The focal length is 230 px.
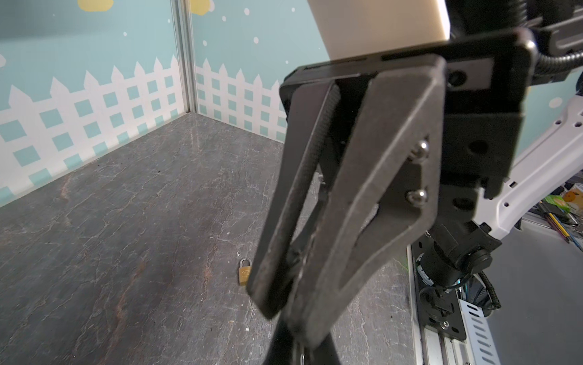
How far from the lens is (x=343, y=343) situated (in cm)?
32.8

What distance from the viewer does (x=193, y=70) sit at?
28.75 inches

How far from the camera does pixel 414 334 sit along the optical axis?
1.146 ft

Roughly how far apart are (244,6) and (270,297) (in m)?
0.700

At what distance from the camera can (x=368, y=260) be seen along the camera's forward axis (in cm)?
7.6

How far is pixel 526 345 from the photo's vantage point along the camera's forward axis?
35.6 cm

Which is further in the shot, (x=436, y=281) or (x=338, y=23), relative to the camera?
(x=436, y=281)

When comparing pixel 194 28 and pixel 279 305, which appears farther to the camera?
pixel 194 28

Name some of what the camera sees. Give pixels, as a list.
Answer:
- gold padlock (244, 272)
- metal key ring (303, 359)

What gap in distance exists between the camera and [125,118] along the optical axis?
2.002 ft

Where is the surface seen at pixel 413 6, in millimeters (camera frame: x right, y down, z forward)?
(41, -56, 72)

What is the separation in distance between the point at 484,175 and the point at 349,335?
327mm

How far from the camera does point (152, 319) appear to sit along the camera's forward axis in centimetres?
32.1

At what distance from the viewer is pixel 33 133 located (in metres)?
0.451

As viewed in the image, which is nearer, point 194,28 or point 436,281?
point 436,281

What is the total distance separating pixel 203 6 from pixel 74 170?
49.7cm

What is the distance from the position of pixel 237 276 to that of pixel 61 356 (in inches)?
8.13

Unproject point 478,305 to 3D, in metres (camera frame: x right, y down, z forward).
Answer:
(0.325, 0.199, 0.389)
